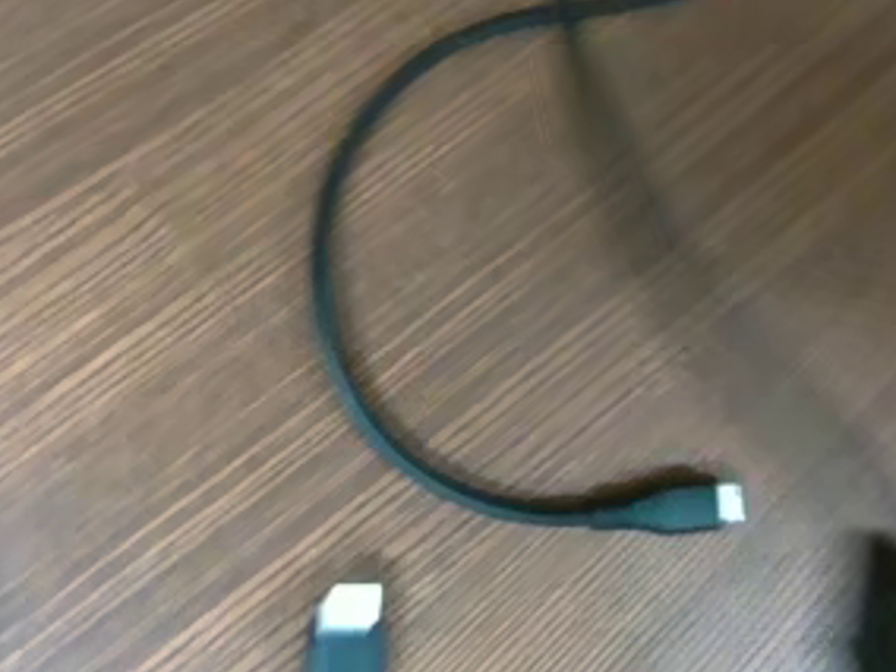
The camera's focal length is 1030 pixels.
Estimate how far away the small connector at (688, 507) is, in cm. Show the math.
Real size ≈ 3.8 cm
Opposite edges: (616, 507), (742, 507)
Size in pixels = 742 - 616 = 126 px
Distance = focal length × real size / size in pixels = 1030 × 3.8 / 126 = 31.1 cm
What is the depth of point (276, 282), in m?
0.295
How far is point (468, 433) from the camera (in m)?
0.293
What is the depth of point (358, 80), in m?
0.313
